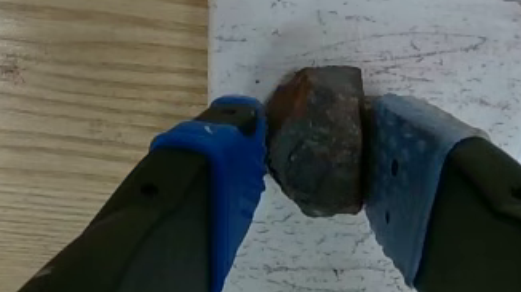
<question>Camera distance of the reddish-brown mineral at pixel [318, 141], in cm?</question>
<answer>12.8cm</answer>
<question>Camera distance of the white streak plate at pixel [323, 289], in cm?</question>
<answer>13.9cm</answer>
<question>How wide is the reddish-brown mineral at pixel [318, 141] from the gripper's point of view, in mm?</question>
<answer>20mm</answer>
